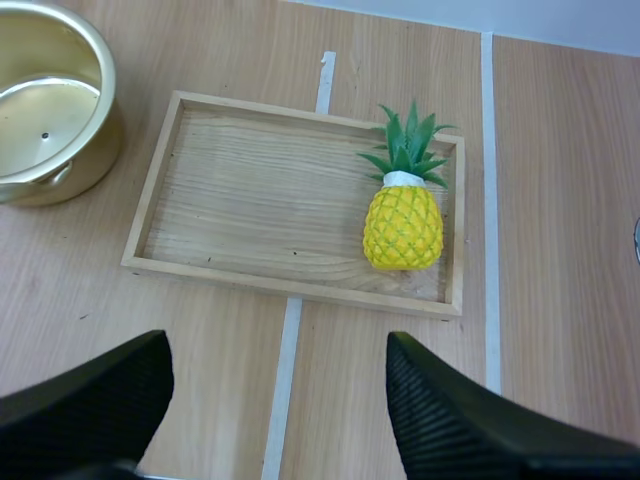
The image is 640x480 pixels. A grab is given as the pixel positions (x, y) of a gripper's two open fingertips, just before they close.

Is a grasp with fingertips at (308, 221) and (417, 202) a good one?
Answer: No

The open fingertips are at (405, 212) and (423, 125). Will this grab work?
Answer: No

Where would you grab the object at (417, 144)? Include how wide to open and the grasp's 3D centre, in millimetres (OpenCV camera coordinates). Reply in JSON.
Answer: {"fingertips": [[356, 194], [446, 193]], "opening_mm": 72, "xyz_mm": [61, -39, 301]}

